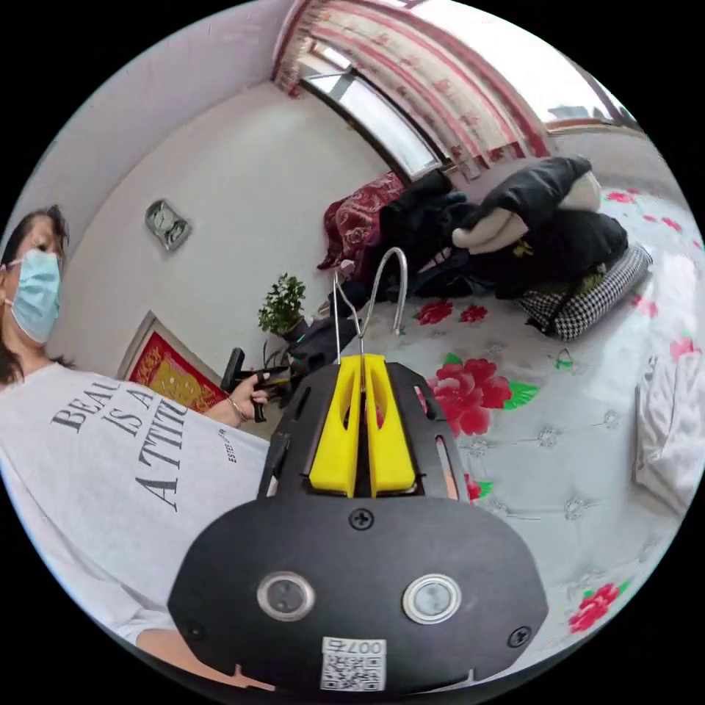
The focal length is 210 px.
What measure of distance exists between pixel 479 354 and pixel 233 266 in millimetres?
1980

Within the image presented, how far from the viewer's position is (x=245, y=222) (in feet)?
4.91

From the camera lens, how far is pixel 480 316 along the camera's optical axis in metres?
0.56

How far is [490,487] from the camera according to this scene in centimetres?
25.7

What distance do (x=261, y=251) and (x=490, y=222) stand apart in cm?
186.5

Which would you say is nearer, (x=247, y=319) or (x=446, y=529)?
(x=446, y=529)

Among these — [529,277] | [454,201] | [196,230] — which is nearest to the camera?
[529,277]

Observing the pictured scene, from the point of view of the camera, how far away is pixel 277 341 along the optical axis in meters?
1.83

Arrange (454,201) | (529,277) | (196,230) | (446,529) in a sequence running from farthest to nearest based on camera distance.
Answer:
(196,230) → (454,201) → (529,277) → (446,529)

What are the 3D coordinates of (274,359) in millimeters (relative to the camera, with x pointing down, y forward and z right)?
(-13, 1767, -708)

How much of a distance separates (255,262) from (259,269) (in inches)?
3.10

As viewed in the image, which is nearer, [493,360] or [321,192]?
[493,360]

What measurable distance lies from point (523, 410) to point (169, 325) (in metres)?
2.39

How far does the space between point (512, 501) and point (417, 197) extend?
30.22 inches

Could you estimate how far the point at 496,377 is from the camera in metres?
0.39

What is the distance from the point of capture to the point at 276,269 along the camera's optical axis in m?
1.73

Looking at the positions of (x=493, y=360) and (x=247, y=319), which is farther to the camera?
(x=247, y=319)

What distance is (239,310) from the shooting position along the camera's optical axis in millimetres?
1689

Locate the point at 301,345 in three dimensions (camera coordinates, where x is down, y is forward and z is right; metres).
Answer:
(-0.080, 1.050, -0.270)

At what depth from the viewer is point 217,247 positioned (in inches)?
57.82

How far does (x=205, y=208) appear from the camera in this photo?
4.240 ft

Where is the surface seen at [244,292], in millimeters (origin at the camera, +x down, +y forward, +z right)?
(-622, 1673, -997)

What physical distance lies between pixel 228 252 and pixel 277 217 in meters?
0.56
